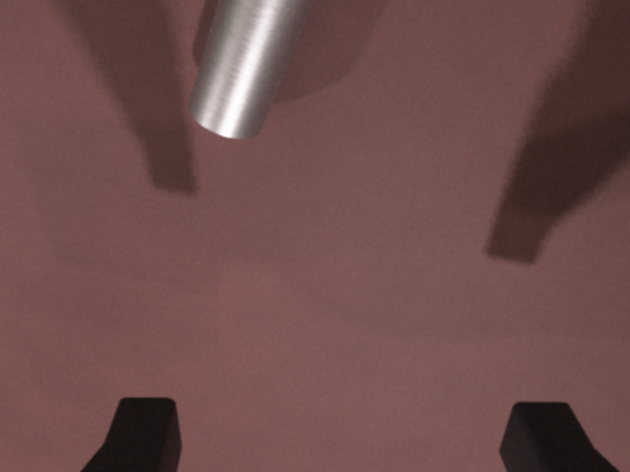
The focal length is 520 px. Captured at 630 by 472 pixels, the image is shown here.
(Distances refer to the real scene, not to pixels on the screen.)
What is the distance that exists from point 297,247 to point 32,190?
0.066 metres

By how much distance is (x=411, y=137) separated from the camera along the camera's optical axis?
0.101 m

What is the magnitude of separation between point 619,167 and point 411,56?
0.045 meters

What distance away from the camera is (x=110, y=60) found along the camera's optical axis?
99mm

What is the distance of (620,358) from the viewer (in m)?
0.130

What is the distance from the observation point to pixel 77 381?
0.169 metres

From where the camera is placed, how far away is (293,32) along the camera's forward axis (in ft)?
0.267

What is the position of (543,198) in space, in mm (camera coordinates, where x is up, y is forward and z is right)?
(8, 106, 46)

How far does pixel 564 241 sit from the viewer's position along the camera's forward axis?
0.365ft

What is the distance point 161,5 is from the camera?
9.2cm

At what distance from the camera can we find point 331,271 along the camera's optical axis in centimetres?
12.5

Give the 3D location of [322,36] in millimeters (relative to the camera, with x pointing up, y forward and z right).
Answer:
(36, 92, 1)
